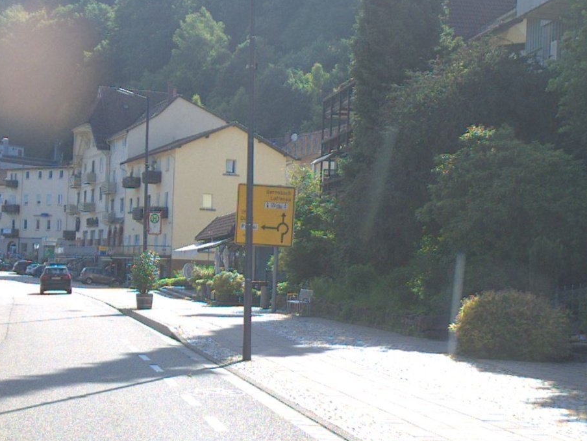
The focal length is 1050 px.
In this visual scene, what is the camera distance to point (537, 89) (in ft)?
95.4

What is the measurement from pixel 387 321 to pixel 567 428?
51.7 ft

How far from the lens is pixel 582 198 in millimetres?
23546

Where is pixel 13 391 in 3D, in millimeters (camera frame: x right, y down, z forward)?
(-3540, 2060, 12993)

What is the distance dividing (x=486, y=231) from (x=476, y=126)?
9.35 feet

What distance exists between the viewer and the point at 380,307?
28.2 meters

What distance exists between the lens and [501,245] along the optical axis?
949 inches

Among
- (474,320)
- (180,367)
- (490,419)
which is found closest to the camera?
(490,419)

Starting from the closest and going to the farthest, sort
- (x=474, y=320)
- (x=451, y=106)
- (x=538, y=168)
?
(x=474, y=320) → (x=538, y=168) → (x=451, y=106)

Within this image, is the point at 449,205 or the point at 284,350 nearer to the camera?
the point at 284,350

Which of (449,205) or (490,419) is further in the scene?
(449,205)

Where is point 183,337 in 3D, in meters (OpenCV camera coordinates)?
(-2.43, 2.47, 22.95)

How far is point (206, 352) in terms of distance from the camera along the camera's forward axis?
1975cm

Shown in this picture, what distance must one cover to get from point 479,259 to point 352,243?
676cm

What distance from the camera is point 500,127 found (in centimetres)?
2988

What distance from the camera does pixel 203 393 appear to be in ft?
43.2

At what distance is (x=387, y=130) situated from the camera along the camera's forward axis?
30913 millimetres

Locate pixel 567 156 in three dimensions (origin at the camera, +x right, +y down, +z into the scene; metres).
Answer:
(6.23, -1.37, 24.72)

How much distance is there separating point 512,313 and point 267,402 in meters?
8.31

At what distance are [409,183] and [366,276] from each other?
13.2ft

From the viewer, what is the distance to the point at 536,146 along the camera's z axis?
999 inches

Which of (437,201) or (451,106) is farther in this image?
(451,106)

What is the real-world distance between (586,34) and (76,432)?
66.7 feet
